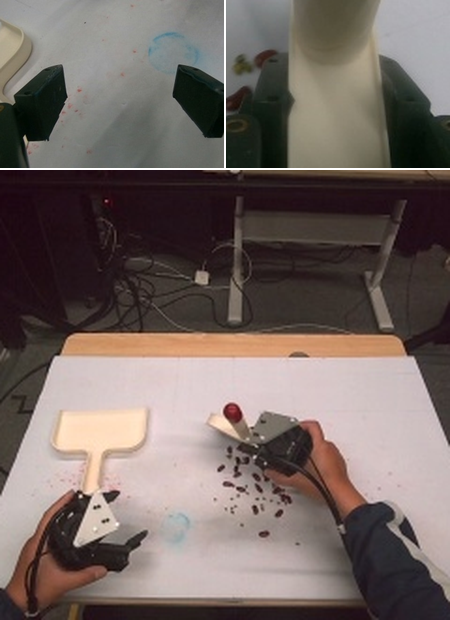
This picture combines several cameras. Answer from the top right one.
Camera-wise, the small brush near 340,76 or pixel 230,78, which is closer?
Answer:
The small brush near 340,76.
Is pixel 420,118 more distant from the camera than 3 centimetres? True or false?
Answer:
True.
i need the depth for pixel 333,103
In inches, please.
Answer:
Approximately 3.5 inches.
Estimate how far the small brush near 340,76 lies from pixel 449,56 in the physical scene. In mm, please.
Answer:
Approximately 160 millimetres.
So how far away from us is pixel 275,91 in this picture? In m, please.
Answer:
Approximately 0.085 metres.
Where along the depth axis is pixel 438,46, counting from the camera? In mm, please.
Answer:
Approximately 229 millimetres.
